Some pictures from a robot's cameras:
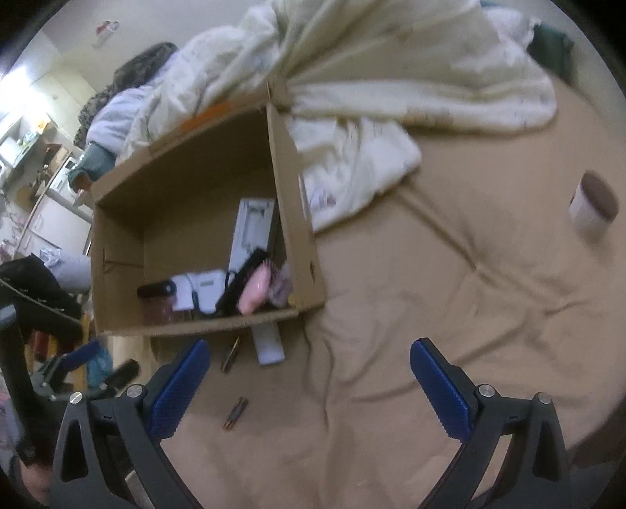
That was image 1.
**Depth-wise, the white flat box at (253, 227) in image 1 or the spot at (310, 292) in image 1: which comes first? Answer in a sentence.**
Looking at the white flat box at (253, 227) in image 1 and the spot at (310, 292) in image 1, the camera sits closer to the spot at (310, 292) in image 1.

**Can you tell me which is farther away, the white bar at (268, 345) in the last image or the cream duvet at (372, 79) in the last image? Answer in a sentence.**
Of the white bar at (268, 345) in the last image and the cream duvet at (372, 79) in the last image, the one sitting further away is the cream duvet.

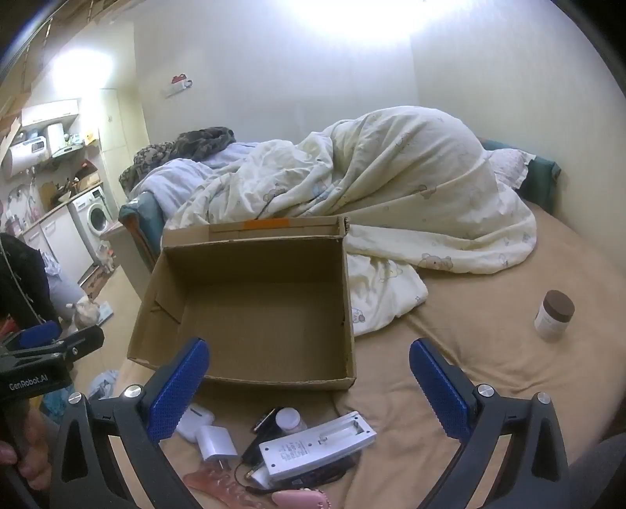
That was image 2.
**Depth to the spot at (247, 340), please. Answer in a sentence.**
The picture puts the spot at (247, 340) at a depth of 35.0 cm.

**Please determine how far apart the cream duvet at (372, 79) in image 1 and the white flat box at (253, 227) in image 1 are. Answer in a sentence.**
Measured in 3D, the distance from the cream duvet at (372, 79) in image 1 to the white flat box at (253, 227) in image 1 is 29.9 cm.

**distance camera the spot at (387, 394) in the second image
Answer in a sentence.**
The spot at (387, 394) in the second image has a depth from the camera of 27.1 cm.

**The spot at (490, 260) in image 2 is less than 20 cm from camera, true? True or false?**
False

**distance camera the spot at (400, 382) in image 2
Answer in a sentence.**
The spot at (400, 382) in image 2 lies at roughly 28.3 cm from the camera.

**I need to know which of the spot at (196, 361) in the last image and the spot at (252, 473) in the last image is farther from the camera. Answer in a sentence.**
Of the spot at (196, 361) in the last image and the spot at (252, 473) in the last image, the one sitting further away is the spot at (252, 473) in the last image.

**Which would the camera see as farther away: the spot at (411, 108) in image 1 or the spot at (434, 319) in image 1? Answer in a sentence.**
Between the spot at (411, 108) in image 1 and the spot at (434, 319) in image 1, the greater distance from the camera belongs to the spot at (411, 108) in image 1.

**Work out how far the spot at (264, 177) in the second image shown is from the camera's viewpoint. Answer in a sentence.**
The spot at (264, 177) in the second image shown sits 55.9 cm from the camera.

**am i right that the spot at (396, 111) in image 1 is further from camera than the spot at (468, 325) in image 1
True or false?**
True

